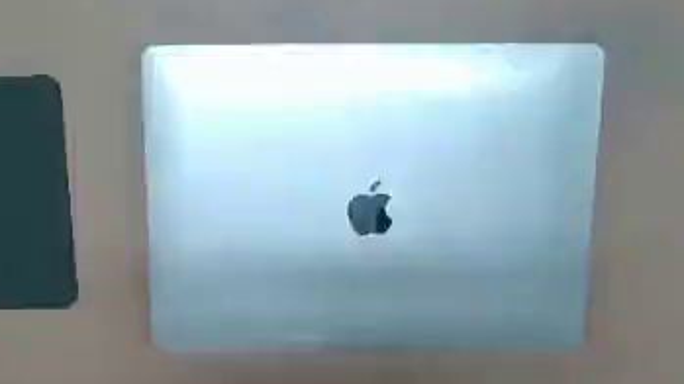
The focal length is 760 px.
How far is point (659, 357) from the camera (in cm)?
54.3
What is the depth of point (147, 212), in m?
0.527
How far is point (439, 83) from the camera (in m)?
0.503
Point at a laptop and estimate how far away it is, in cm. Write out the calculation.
Location: (353, 198)
Edge pixels: (148, 199), (593, 197)
Size in the image = √((593 - 148)² + (199 - 197)²) = 445 px
Physical size ≈ 30.4 cm
Depth = focal length · physical size / size in the image = 760 · 30.4 / 445 = 51.9 cm
